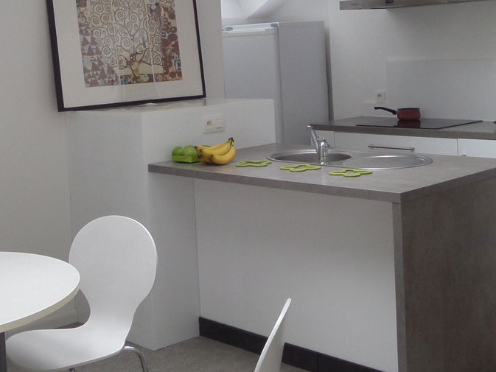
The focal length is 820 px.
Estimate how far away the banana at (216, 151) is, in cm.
404.9
